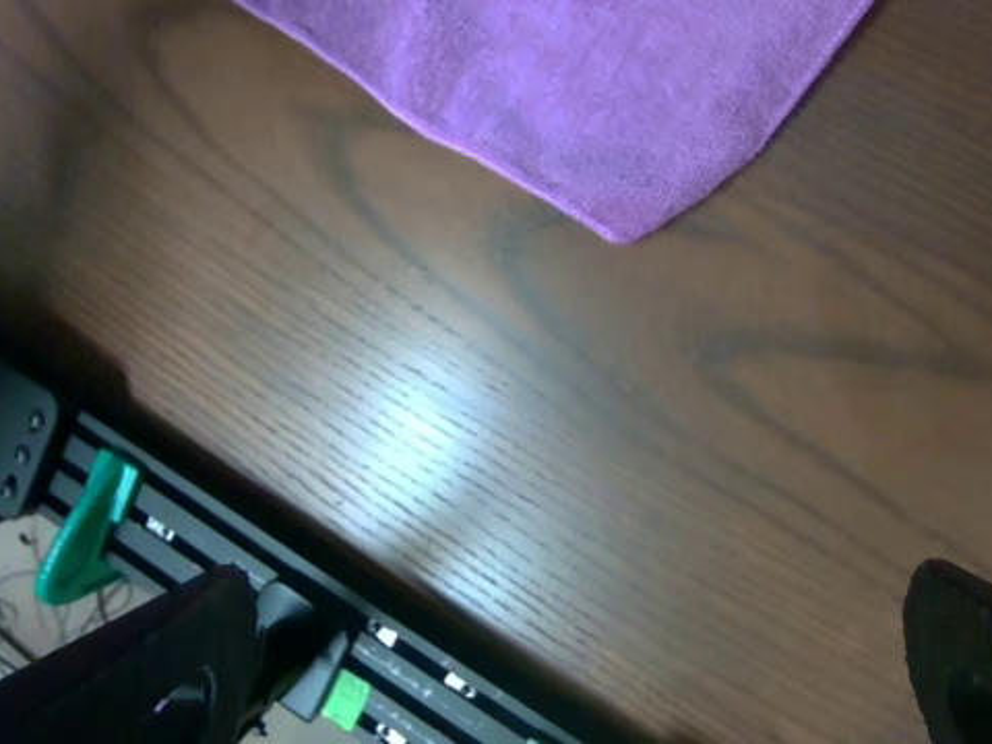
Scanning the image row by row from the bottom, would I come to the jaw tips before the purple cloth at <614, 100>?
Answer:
yes
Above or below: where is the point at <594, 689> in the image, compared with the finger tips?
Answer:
below
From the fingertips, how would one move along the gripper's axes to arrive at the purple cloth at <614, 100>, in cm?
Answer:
right by 1.6 centimeters; up by 5.8 centimeters; forward by 21.7 centimeters
